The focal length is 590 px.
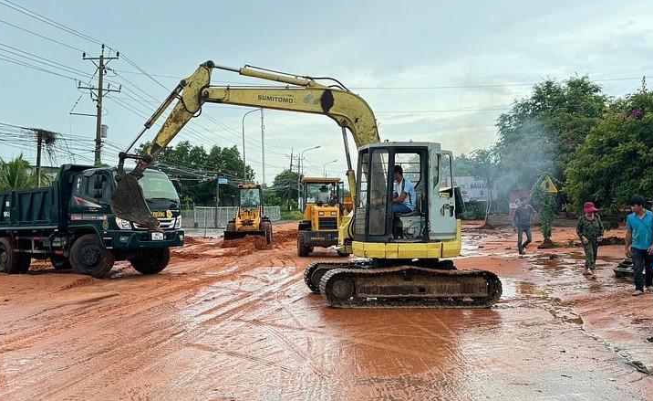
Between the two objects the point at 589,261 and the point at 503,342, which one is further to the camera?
the point at 589,261

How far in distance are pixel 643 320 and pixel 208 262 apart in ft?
39.8

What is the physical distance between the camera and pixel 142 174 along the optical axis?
12.7 m

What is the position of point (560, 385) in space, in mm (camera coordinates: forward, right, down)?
(5626, 2156, 1707)

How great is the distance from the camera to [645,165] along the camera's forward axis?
16.3 m

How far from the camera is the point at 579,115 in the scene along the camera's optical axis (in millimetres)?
35988

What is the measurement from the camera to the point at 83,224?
13838mm

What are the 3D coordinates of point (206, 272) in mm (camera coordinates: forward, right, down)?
(14971, -3068, 1841)

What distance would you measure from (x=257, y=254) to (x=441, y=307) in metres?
11.7

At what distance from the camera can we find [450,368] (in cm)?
615

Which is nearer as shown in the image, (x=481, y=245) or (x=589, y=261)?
(x=589, y=261)

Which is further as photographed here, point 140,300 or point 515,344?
point 140,300

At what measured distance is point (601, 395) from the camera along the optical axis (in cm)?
531

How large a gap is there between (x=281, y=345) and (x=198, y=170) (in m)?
56.4

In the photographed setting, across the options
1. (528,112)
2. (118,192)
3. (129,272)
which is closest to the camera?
(118,192)

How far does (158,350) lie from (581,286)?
8.50 metres

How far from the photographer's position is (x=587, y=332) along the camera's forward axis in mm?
7880

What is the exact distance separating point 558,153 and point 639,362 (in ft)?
99.5

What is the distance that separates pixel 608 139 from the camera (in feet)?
56.8

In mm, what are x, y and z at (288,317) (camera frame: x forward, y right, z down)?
(8966, -579, 1773)

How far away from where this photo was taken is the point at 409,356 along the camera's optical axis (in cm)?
661

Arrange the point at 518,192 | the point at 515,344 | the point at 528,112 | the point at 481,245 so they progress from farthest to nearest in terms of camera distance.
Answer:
the point at 528,112 → the point at 481,245 → the point at 518,192 → the point at 515,344

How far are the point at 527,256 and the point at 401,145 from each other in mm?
9488
